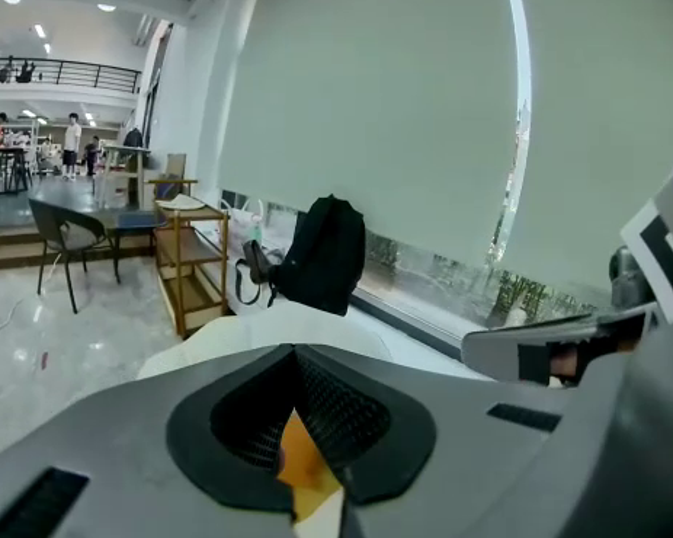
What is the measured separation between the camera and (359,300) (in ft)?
3.362

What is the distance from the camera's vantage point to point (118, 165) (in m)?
1.612

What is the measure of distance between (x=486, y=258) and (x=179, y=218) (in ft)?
3.778

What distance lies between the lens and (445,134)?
2.135 ft

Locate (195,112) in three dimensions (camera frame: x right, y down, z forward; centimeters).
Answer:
(-103.5, -118.6, 119.0)

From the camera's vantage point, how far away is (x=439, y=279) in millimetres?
1218

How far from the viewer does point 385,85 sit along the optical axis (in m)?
0.696

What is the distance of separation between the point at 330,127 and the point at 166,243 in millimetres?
1071

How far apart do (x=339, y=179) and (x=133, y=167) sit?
8.437 ft

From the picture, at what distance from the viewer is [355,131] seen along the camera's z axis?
2.668 feet

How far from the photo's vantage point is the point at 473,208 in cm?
67.5

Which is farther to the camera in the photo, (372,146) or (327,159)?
(327,159)

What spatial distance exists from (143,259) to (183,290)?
0.732 m

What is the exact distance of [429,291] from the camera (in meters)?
1.257

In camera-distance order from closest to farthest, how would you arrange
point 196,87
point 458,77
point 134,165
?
point 458,77
point 196,87
point 134,165

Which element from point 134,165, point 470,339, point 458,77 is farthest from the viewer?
point 134,165

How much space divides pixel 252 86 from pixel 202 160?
0.639 metres

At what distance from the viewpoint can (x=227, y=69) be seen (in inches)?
42.31

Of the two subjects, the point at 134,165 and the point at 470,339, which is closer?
the point at 470,339

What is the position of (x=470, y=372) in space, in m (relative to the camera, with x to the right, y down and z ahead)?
(0.506, 0.392, 0.769)

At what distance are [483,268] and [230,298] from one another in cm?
111.9

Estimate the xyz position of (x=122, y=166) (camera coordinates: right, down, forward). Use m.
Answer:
(-2.462, -1.154, 1.641)

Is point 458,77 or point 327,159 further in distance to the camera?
point 327,159
